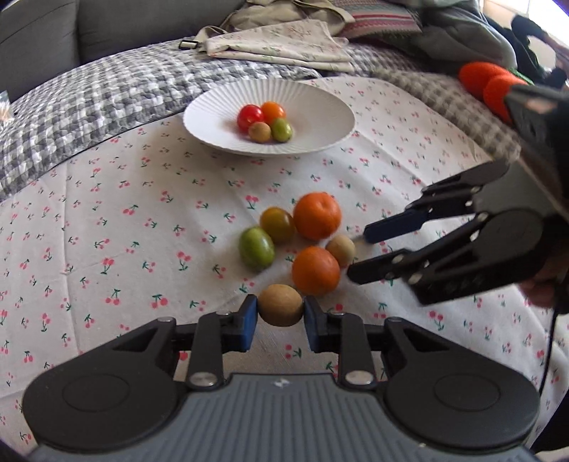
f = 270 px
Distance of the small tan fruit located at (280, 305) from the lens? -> 13.8 cm
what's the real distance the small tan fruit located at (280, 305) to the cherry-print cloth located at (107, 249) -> 18.2 cm
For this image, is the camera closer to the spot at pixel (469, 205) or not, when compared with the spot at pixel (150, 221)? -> yes
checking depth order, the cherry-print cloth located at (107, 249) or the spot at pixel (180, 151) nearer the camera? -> the cherry-print cloth located at (107, 249)
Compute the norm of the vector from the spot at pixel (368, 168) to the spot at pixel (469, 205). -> 15.5 cm
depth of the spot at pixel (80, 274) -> 19.3 cm
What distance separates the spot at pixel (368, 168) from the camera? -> 29.7 cm
